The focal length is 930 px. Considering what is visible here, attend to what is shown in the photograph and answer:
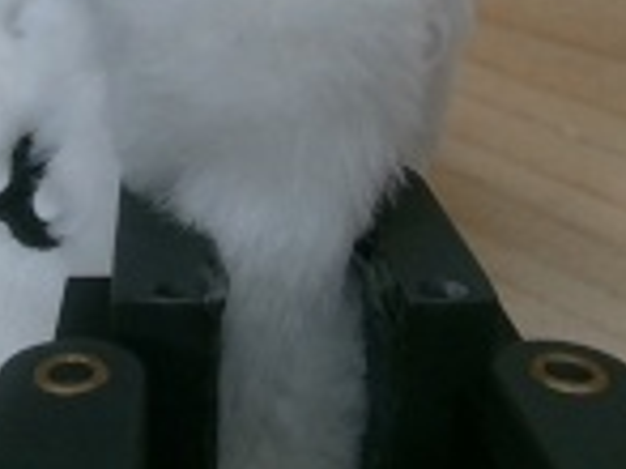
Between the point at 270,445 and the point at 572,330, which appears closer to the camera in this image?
the point at 270,445

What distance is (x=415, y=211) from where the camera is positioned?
9.3 centimetres

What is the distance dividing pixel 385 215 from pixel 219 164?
0.055ft

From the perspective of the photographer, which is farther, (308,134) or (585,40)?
(585,40)

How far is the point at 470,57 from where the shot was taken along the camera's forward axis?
16.4 centimetres

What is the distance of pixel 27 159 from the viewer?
0.109m

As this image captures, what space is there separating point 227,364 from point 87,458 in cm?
2.6

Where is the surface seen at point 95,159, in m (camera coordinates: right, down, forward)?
(-0.025, -0.008, 0.102)

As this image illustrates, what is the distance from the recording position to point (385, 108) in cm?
8.9

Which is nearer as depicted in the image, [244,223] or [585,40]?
[244,223]

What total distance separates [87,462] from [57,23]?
68 millimetres

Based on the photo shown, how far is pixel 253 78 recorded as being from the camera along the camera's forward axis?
87mm

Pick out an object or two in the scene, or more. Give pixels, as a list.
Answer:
- white plush hat [142,70]

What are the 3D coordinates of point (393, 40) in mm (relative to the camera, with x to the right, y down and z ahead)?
(7, -18, 89)

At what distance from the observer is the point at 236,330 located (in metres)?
0.086

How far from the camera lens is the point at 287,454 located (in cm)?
8.7

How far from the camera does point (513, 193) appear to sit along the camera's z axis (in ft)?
0.497
